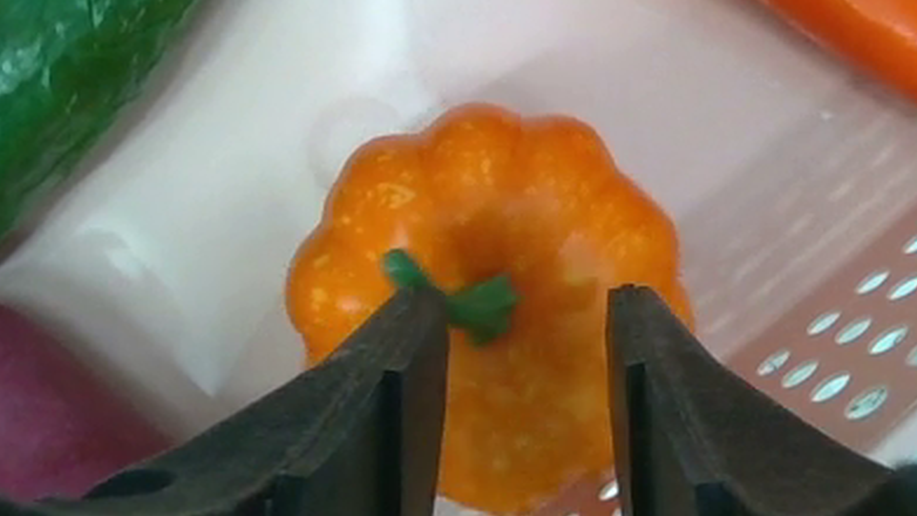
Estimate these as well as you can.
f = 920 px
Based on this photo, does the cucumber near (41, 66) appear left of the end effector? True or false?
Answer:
true
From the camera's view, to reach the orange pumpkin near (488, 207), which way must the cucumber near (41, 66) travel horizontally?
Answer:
right
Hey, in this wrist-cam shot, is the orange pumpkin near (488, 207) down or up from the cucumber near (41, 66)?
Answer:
down
